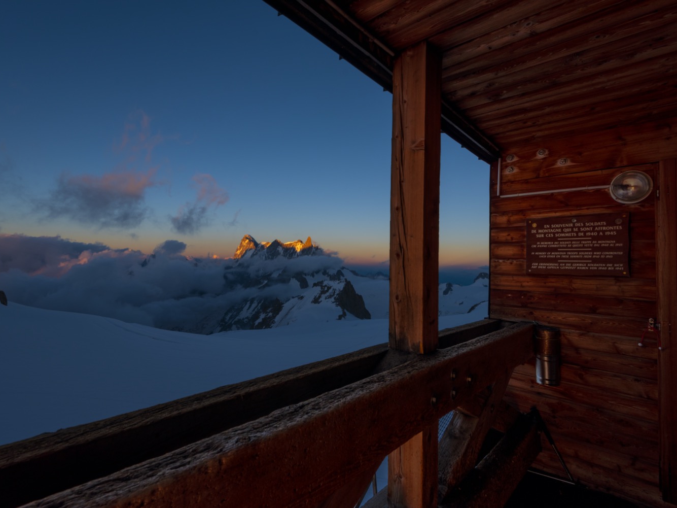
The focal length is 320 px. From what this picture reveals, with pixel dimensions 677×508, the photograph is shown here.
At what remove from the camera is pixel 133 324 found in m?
23.3

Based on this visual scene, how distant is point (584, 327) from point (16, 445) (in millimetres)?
4552

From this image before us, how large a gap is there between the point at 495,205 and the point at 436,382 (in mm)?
3136

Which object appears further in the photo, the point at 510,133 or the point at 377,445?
the point at 510,133

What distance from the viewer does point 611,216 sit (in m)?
3.43

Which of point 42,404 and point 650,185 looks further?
point 42,404

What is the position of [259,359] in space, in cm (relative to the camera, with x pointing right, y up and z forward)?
(-473, -628, 1859)

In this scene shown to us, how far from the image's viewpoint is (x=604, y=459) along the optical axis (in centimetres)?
350

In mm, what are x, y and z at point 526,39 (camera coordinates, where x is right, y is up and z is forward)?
(1207, 1378, 2093)

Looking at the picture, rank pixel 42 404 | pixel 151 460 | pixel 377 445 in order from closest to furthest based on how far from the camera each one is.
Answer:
1. pixel 151 460
2. pixel 377 445
3. pixel 42 404

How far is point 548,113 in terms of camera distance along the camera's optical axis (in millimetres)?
3115

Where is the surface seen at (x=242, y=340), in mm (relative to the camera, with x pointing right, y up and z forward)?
(-7008, -6319, 22574)

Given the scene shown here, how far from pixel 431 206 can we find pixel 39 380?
1993 centimetres

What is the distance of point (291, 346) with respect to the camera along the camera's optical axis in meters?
20.7

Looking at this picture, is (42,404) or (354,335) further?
(354,335)

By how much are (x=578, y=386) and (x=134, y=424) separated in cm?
434

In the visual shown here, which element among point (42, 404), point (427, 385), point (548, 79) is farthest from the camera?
point (42, 404)

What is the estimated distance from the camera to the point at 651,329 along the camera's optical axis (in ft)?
10.7

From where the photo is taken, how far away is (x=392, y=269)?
204 centimetres

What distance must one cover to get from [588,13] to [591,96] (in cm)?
116

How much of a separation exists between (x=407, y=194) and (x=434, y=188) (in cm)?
19

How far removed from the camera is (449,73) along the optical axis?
2.44m

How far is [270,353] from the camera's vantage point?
63.7ft
